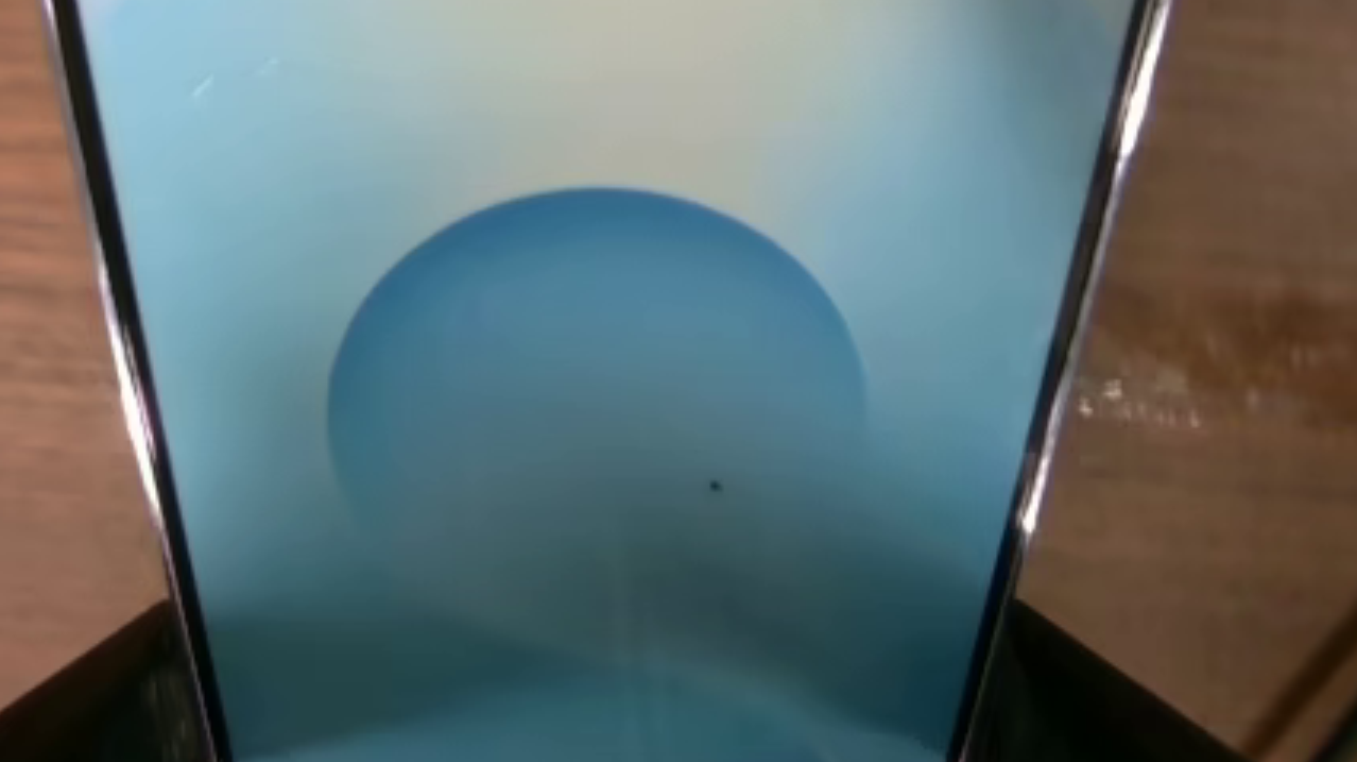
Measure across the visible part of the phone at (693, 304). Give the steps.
True size ≈ 6.7 cm
Endpoints: (109, 304), (1081, 304)
Size in the image = 1081 - 109 = 972 px
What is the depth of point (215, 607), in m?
0.08
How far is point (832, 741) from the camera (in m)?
0.09
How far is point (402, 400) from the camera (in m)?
0.07
